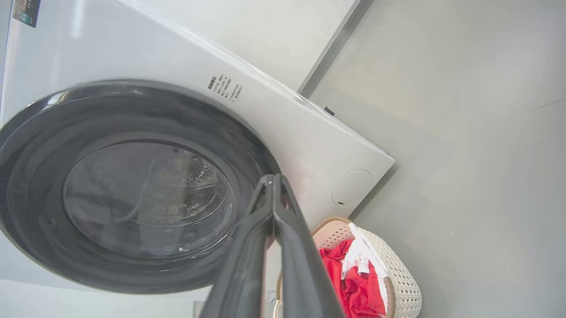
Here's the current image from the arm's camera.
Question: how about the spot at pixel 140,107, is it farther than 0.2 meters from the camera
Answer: Yes.

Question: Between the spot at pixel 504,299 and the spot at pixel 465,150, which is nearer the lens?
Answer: The spot at pixel 504,299.

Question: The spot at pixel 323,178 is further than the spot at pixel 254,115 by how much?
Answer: Approx. 0.114 meters.

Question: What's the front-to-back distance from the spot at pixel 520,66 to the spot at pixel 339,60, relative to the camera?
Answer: Approx. 0.595 meters.

